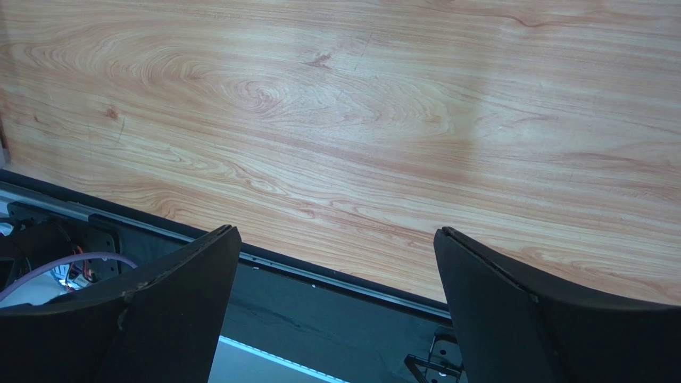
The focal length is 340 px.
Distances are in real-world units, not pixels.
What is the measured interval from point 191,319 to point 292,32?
262 millimetres

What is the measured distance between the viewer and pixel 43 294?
1.762 ft

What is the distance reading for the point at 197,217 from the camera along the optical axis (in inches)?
15.73

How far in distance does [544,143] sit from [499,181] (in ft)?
0.141

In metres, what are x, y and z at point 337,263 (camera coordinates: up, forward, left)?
(-0.076, 0.357, -0.002)

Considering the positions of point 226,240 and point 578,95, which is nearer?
point 226,240

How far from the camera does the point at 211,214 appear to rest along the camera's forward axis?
0.391m

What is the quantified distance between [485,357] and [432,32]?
239 millimetres

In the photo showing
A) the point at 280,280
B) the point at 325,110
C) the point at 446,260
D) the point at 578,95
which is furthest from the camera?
the point at 280,280

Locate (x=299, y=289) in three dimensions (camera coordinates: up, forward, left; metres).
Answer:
(-0.110, 0.382, 0.041)

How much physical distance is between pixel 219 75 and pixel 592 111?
0.315 m

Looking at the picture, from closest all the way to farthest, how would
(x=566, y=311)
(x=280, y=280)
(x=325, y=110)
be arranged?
1. (x=566, y=311)
2. (x=325, y=110)
3. (x=280, y=280)

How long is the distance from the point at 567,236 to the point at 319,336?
270mm

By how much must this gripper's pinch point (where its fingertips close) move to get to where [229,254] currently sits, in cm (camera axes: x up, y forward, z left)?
(-0.9, -1.2, 4.2)

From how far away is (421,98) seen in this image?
280 millimetres

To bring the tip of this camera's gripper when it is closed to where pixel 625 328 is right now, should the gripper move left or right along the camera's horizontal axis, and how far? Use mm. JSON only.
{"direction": "right", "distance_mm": 43}

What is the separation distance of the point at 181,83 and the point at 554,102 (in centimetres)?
33.7

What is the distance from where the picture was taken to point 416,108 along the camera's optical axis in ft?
0.933

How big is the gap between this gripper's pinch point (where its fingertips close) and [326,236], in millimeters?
205

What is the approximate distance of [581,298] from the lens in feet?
0.218

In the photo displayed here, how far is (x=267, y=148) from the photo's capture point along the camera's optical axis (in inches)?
13.42

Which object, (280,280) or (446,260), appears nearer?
(446,260)

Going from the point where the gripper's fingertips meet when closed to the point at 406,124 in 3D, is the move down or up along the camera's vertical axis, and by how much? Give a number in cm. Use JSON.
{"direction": "up", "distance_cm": 7.3}

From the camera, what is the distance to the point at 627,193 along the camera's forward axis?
0.255 meters

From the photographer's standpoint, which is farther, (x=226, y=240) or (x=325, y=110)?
(x=325, y=110)

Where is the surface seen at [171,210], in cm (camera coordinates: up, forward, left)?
(-2.4, 41.0, 19.8)

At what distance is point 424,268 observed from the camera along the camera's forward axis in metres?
0.328
